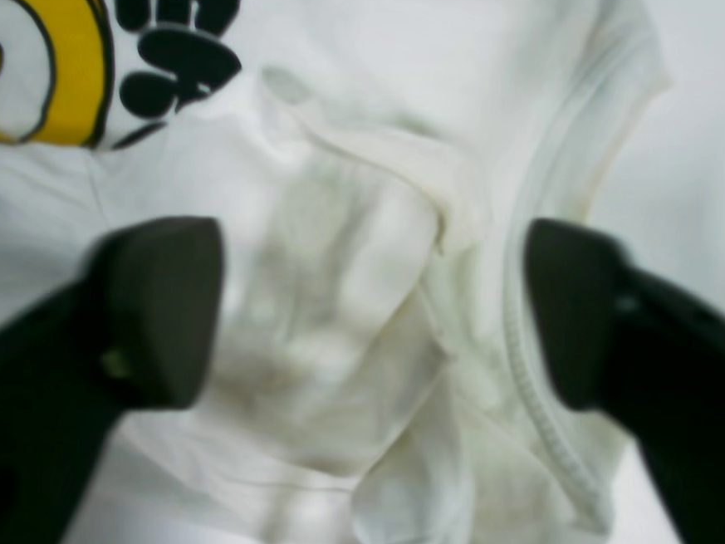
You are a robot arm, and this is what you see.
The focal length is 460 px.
The surface at (721,267) and the surface at (661,33) are 11.1 centimeters apart.
The surface at (661,33) is at a depth of 20.8 centimeters.
The z-distance from the camera to the surface at (595,487) is 17.5 centimeters.
The real-world distance between the surface at (595,487) and the surface at (539,452) is approximately 2.4 centimeters.
The distance from the camera to the surface at (539,452) is 17.8 centimeters.
The z-distance from the camera to the surface at (117,502) is 19.0 centimeters.
The camera's distance to the surface at (721,267) comes out to 19.2 centimeters.
